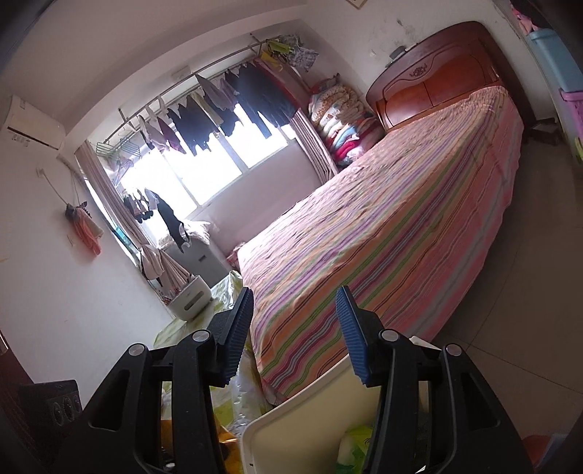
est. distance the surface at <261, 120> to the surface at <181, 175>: 124 cm
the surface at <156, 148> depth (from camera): 200 cm
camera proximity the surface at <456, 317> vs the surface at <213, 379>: the surface at <213, 379>
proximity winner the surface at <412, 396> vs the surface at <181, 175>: the surface at <412, 396>
